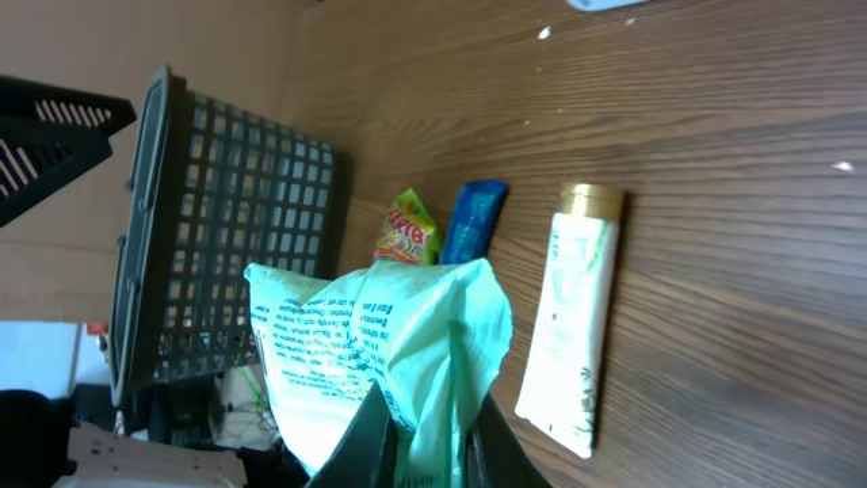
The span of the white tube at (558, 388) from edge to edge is 5.7 cm.
